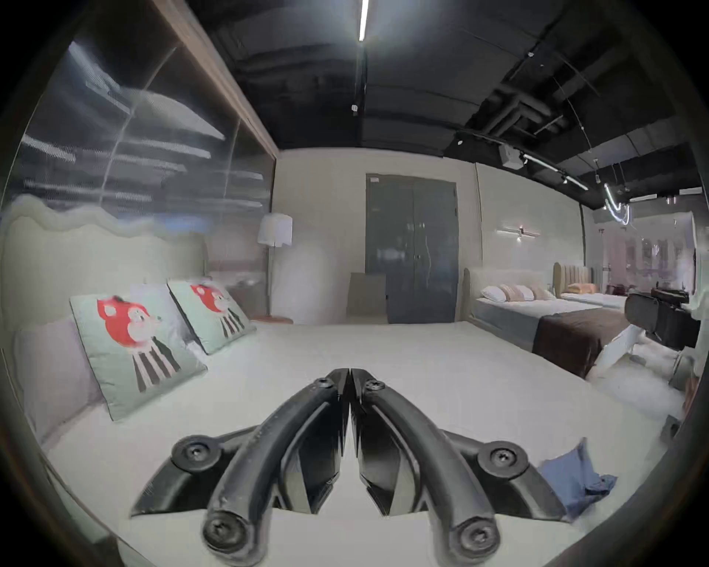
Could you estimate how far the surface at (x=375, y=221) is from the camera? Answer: 287.2 centimetres
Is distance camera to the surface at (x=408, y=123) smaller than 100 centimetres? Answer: no
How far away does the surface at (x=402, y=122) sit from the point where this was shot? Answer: 212.2 centimetres
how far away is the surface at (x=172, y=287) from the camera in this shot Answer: 73.6 centimetres
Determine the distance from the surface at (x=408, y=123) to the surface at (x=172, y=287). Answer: 293.8 centimetres
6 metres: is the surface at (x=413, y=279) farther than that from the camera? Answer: no
